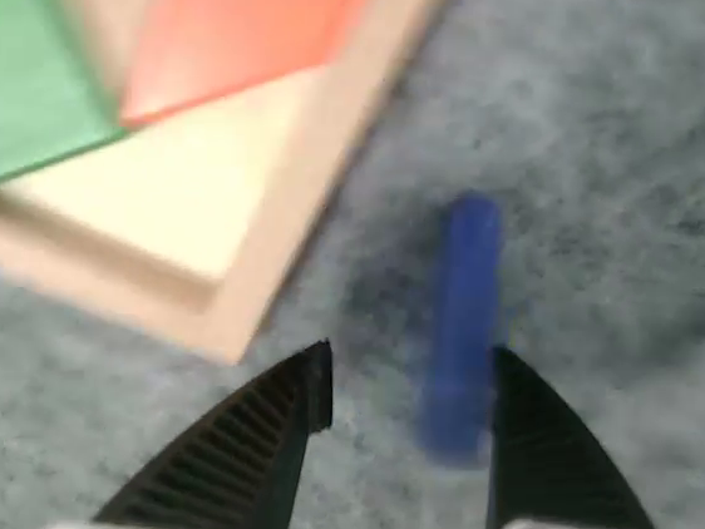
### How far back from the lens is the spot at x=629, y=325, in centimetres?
11.5 centimetres

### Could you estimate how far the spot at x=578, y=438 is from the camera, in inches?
3.7 inches

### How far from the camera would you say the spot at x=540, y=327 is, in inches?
4.6 inches

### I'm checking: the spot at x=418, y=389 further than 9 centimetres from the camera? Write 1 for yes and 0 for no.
1

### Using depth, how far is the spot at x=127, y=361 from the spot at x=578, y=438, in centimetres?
9.6 centimetres

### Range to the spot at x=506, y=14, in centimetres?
8.8 centimetres

